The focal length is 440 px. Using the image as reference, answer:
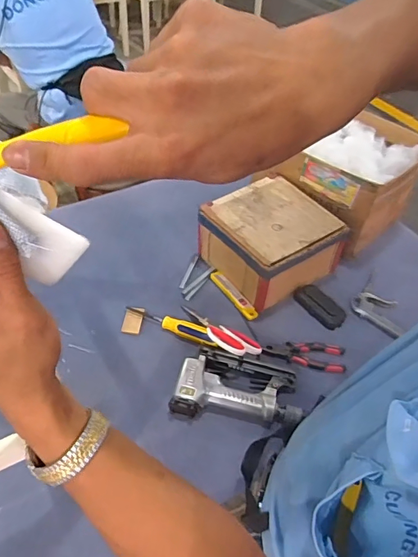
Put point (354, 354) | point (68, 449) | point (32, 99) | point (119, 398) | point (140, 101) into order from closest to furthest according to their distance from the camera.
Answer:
point (140, 101) < point (68, 449) < point (119, 398) < point (354, 354) < point (32, 99)

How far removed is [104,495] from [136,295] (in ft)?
2.027

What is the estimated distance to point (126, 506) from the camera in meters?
0.300

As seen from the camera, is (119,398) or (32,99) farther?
(32,99)

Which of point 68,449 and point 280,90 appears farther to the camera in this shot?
point 68,449

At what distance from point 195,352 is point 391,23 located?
24.68 inches

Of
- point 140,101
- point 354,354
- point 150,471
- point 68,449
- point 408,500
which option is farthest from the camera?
point 354,354

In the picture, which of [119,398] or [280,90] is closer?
[280,90]

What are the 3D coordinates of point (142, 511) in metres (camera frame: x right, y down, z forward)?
(-0.047, 0.165, 0.303)

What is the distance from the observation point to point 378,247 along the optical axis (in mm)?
1021

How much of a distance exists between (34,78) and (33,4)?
23.5cm

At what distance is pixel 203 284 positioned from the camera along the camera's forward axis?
93.0cm

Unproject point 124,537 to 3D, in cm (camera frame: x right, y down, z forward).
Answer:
(-5.8, 17.9, 29.3)

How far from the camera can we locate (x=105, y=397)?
0.752 metres

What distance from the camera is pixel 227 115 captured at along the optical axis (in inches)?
8.53

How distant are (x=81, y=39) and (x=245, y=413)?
1.491 metres

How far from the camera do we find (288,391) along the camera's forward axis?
2.525 feet

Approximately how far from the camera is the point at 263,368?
78.2cm

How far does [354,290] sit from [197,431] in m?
0.455

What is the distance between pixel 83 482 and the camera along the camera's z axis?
295 millimetres

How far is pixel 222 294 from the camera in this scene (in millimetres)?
919

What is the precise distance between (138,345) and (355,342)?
0.417 metres

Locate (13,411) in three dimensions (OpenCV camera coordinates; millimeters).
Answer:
(-126, 86, 278)
